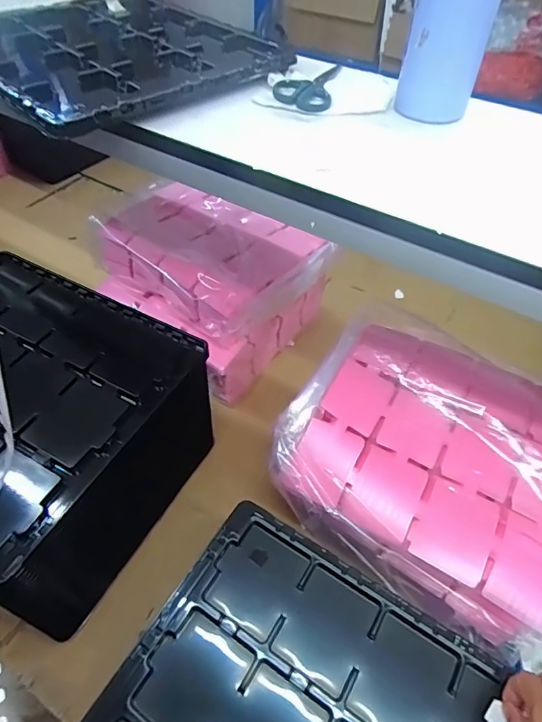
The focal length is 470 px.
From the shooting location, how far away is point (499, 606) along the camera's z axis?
475mm

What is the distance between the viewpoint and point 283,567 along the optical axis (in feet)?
1.651

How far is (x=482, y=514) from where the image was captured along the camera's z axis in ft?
1.687

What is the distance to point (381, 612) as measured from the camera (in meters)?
0.473

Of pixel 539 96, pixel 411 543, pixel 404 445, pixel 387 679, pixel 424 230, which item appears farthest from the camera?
pixel 539 96

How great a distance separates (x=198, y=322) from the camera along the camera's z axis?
752 millimetres

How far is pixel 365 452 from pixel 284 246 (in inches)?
14.77

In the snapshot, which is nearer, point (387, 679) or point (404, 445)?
point (387, 679)

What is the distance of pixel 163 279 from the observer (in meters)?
0.760

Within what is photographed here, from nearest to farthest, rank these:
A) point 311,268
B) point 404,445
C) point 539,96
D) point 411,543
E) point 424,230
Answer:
point 424,230 → point 411,543 → point 404,445 → point 311,268 → point 539,96

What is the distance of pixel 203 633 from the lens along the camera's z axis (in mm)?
462

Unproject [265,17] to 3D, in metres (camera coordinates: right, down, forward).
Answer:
(-0.022, -1.454, 1.985)

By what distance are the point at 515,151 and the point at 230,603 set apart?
0.542m

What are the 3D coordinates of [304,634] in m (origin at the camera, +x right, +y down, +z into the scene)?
(0.033, 0.273, 0.468)

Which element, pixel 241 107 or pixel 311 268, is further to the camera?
pixel 311 268

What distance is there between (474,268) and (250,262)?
0.409 metres

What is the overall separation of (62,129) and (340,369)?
1.374 feet

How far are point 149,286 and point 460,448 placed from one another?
551 millimetres

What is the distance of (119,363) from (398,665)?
0.466m

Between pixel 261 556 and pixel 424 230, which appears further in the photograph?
pixel 261 556

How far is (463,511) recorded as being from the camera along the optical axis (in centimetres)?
51.9

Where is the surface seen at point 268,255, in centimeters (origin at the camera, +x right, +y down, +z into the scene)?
(-0.4, -16.9, 75.2)

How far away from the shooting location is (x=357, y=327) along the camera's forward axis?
666 millimetres
